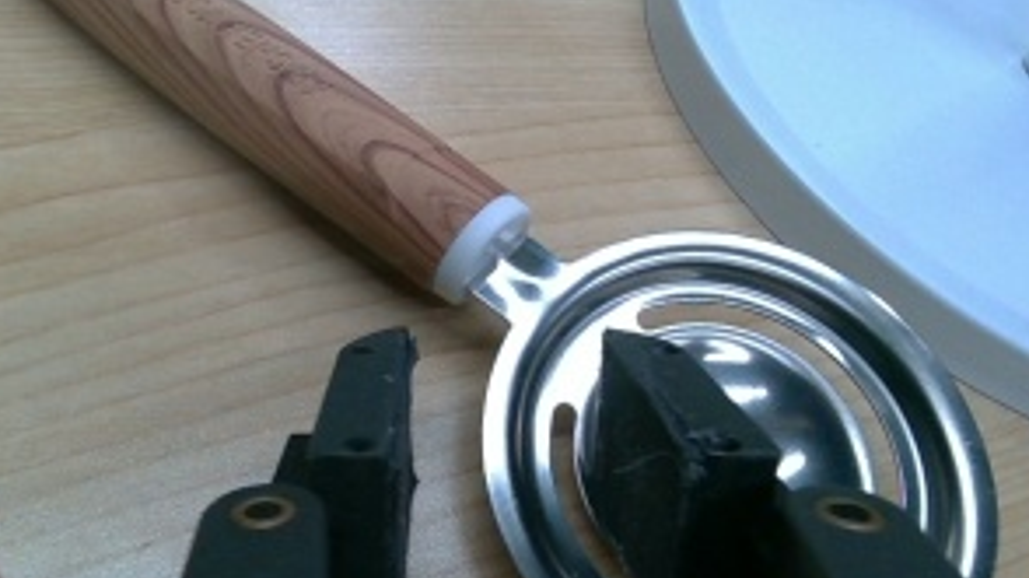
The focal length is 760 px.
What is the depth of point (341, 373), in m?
0.087
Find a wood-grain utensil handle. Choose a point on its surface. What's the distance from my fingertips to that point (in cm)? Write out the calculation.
Where the fingertips would meet: pixel (498, 395), depth ~ 11.2 cm
Wood-grain utensil handle: pixel (246, 78), depth ~ 12.3 cm
Forward = object depth - fingertip depth = 12.3 - 11.2 = 1.1 cm
Right of the fingertips ~ -4.0 cm
Down from the fingertips ~ -5.1 cm
Distance = sqrt(forward**2 + right**2 + down**2) = sqrt(1.1**2 + (-4.0)**2 + (-5.1)**2) = 6.6 cm
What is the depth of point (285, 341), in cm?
11.8
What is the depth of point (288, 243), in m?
0.127
